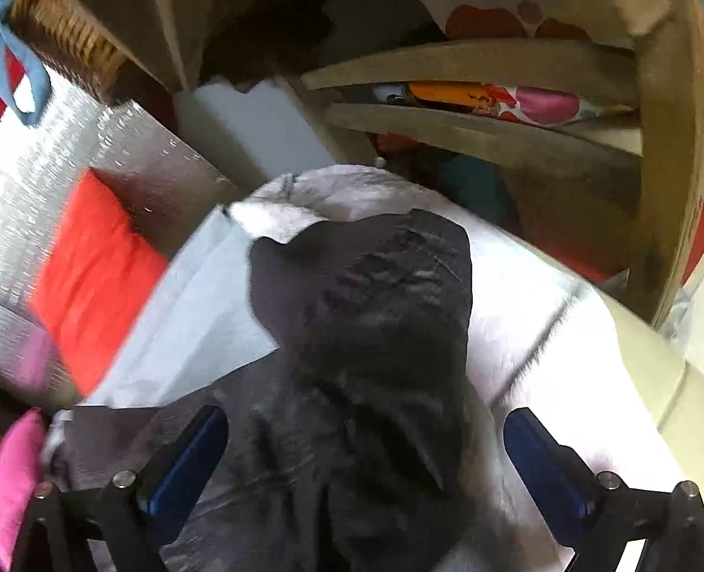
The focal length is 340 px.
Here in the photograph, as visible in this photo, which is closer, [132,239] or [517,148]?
[517,148]

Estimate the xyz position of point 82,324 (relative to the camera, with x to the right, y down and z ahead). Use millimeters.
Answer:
(-579, 70, 544)

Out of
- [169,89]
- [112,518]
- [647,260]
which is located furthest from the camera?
[169,89]

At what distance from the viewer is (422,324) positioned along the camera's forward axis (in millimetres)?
136

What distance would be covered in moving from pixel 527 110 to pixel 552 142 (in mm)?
85

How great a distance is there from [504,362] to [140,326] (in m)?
0.520

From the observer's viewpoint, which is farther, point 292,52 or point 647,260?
point 292,52

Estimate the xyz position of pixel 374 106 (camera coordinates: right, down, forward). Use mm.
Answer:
(40, -338, 563)

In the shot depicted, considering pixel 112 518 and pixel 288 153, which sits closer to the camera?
pixel 112 518

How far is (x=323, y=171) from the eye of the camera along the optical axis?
0.411m

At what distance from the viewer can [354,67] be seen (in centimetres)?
45.2

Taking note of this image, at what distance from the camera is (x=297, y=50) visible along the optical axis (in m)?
0.604

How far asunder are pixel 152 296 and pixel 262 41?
0.564 m

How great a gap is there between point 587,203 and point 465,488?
1.542ft

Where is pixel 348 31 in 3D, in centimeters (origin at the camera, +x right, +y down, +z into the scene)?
(-1.3, -56.4, 58.4)

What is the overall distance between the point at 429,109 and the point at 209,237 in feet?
1.198

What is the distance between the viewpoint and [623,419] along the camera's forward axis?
0.310ft

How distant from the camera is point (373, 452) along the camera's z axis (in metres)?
0.112

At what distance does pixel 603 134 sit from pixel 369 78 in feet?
1.130

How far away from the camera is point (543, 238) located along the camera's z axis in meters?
0.584

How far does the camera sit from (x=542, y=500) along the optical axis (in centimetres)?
7.0

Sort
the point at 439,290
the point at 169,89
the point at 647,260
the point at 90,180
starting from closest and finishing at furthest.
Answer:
the point at 439,290, the point at 647,260, the point at 169,89, the point at 90,180

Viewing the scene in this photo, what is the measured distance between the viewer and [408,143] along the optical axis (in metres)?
0.773
